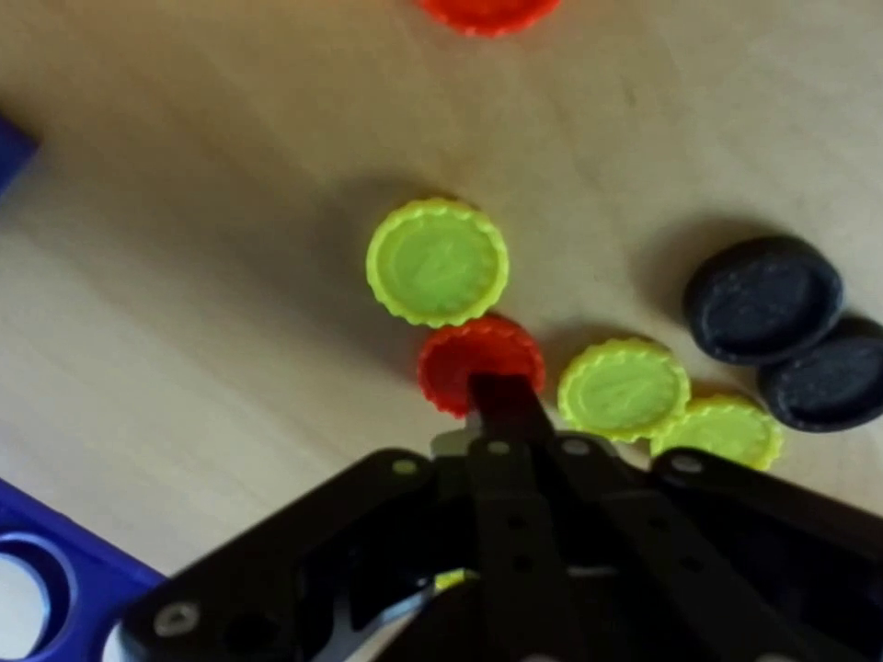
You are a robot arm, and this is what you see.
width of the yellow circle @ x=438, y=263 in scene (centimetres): 3.2
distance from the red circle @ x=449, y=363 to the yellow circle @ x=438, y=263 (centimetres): 2.9
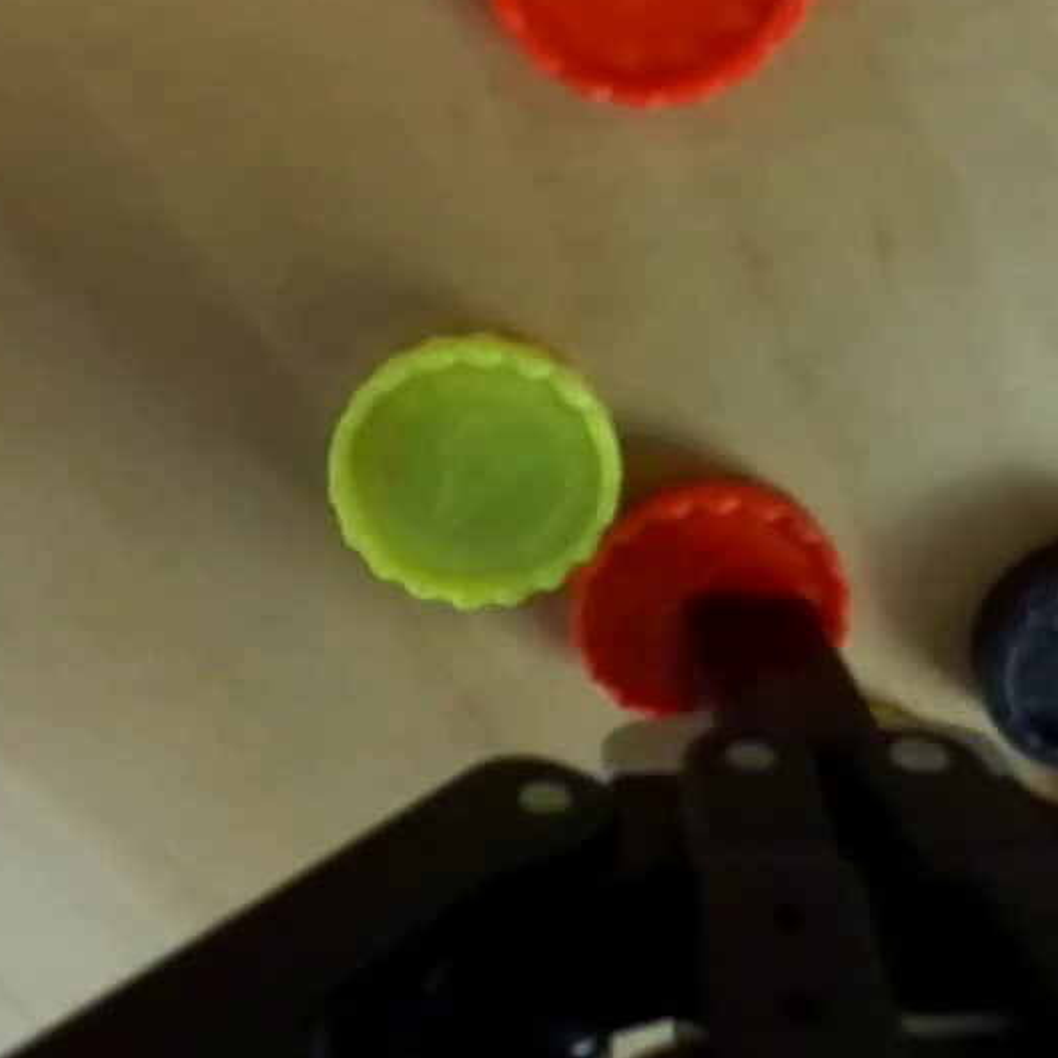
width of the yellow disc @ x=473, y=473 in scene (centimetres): 3.1
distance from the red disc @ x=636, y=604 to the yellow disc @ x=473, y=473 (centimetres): 2.4
